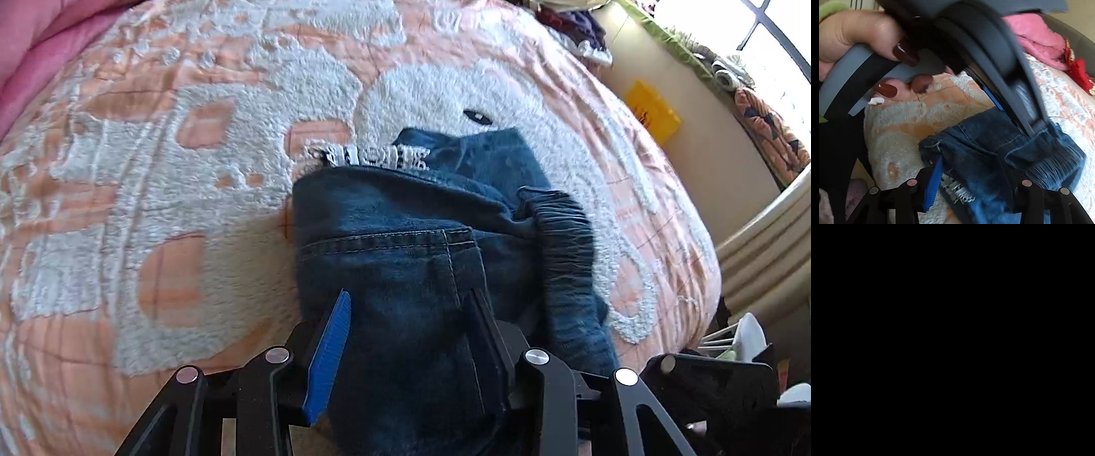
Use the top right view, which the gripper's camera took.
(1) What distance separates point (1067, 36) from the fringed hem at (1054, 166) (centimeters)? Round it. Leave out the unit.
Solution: 224
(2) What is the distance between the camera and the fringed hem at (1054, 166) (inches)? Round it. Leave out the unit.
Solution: 4
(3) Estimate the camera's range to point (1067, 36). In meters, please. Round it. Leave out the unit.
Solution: 1.24
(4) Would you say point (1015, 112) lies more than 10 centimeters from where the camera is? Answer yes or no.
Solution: no
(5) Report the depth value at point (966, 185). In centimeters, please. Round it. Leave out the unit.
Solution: 10
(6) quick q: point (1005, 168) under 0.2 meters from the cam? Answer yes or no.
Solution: yes
